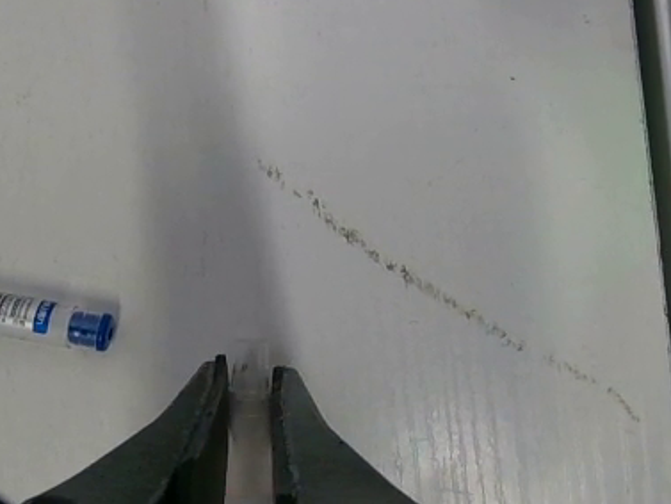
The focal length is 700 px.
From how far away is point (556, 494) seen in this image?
0.15 m

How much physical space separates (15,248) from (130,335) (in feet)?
0.10

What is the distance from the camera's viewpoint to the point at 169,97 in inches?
5.91

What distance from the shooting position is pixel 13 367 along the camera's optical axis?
0.14 m

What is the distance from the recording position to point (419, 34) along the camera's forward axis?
0.15m

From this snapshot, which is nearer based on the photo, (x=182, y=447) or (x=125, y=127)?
(x=182, y=447)

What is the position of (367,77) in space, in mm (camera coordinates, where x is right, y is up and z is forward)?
(7, 37, 154)

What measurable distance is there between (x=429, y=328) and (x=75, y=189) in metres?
0.08

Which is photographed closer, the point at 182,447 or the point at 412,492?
the point at 182,447

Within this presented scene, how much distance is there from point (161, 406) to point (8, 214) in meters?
0.05

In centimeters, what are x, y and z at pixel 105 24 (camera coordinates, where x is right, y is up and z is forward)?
(-5.0, 4.9, 15.0)

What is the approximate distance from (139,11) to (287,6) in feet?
0.10

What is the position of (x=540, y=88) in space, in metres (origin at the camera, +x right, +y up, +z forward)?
(0.044, 0.035, 0.156)

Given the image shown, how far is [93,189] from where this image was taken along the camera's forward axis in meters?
0.15

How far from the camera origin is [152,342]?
0.15m

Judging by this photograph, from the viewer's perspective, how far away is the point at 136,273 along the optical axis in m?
0.15

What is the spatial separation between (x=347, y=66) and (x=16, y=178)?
0.248ft

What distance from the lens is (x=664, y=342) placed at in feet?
0.51

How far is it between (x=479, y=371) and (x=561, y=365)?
1.8cm

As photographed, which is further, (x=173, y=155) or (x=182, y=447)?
(x=173, y=155)

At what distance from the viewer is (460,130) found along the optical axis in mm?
155
